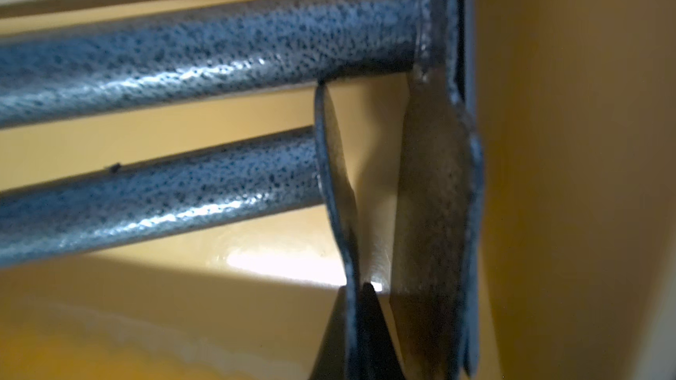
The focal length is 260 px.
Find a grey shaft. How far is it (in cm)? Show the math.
Position in the image: (212, 186)
Edges: (135, 164), (150, 238)
Size in the image = √((150 - 135)² + (238 - 164)²) = 76 px
Real size ≈ 2.2 cm
Distance from the camera = focal length · real size / size in the image = 260 · 2.2 / 76 = 7.5 cm
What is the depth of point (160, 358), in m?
0.140
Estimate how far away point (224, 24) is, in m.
0.069
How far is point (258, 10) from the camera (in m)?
0.070
